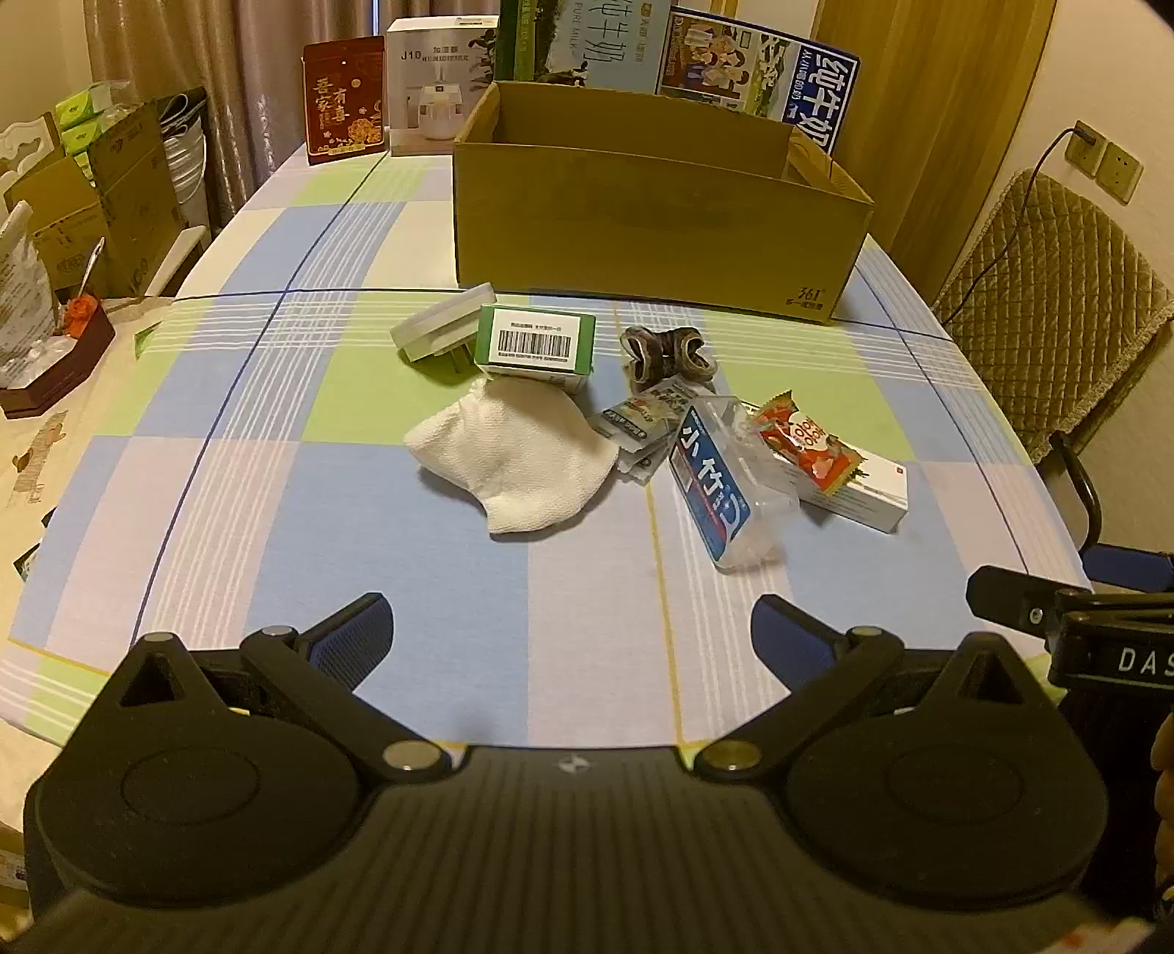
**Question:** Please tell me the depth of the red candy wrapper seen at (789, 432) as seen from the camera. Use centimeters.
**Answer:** 30.9 centimeters

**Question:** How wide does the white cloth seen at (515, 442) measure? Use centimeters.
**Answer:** 8.7 centimeters

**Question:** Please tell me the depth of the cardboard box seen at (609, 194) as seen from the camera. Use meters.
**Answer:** 0.371 meters

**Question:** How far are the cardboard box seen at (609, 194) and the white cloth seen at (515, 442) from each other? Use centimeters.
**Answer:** 21.6 centimeters

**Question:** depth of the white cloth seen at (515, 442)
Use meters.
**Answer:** 0.282 meters

